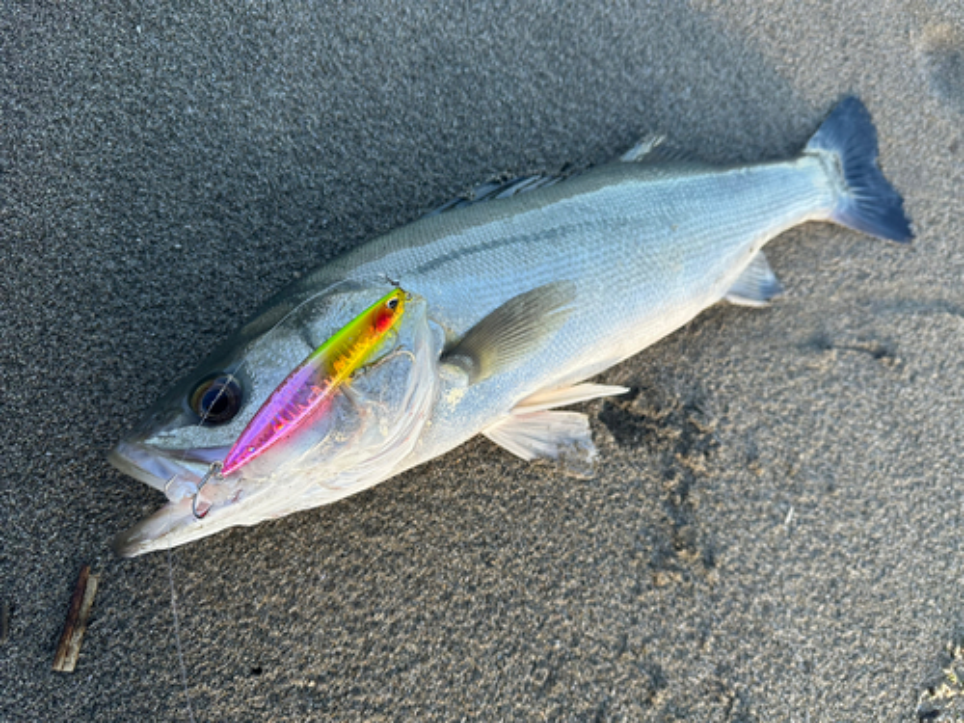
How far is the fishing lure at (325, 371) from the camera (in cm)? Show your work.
Opposite edges: (219, 470), (408, 293)
Physical span ≈ 11.1 cm
Span in pixels = √((408 - 219)² + (470 - 293)²) = 259 px
Focal length ≈ 690 px
Distance from the camera = focal length × physical span / span in pixels = 690 × 11.1 / 259 = 29.6 cm
